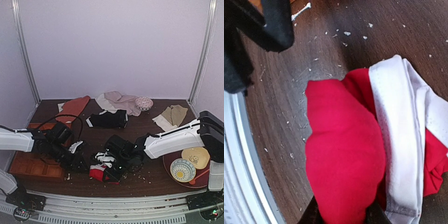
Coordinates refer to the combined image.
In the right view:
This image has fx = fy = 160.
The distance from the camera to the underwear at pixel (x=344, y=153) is six centimetres.
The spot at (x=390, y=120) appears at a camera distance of eight centimetres.
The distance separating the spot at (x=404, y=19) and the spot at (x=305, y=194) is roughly sixteen centimetres.
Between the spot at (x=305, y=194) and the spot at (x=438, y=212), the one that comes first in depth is the spot at (x=438, y=212).
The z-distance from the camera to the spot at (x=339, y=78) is twelve centimetres.
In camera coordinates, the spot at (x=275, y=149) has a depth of thirteen centimetres.
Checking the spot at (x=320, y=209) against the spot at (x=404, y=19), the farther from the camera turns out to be the spot at (x=404, y=19).
